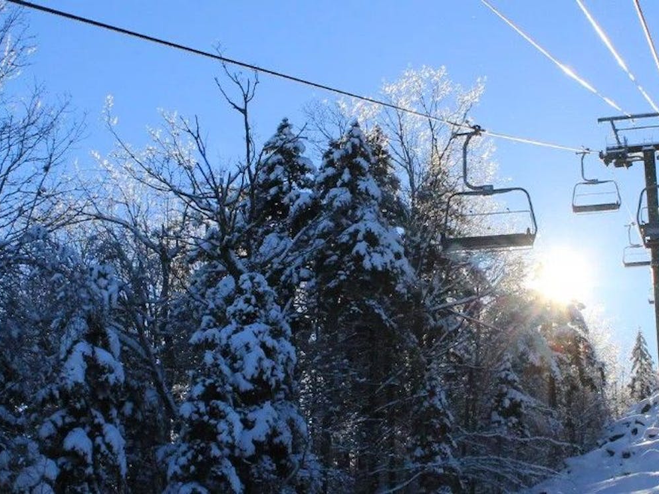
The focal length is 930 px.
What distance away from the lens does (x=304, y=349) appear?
22.1 meters

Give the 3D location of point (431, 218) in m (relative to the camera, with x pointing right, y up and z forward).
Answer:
(2.78, 0.78, 25.26)

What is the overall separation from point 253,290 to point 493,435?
908 cm

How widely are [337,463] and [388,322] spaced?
407 cm

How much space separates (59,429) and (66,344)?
132 inches

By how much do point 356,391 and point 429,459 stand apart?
2.55m

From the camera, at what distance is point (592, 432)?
1863 inches

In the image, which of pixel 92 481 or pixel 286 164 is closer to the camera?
pixel 92 481

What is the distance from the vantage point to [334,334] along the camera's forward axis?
22.3 m

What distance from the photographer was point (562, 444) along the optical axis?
21268 millimetres

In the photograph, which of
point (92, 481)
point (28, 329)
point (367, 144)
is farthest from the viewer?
point (367, 144)

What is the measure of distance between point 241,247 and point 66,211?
860 cm

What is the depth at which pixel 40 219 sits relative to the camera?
41.7ft

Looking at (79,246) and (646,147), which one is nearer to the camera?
(79,246)

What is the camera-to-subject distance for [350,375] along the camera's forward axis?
73.9 feet

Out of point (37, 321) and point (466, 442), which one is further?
point (466, 442)

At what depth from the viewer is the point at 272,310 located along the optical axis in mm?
17063

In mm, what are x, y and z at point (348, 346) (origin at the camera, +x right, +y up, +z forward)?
(462, -2377, 22158)

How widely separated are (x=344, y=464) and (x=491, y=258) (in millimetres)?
7202

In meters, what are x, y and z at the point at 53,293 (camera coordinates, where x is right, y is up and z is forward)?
(-3.11, -0.53, 10.65)

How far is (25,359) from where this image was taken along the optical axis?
9.89 meters

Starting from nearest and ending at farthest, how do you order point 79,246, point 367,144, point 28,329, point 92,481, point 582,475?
point 28,329, point 92,481, point 79,246, point 367,144, point 582,475

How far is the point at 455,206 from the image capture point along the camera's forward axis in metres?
26.3
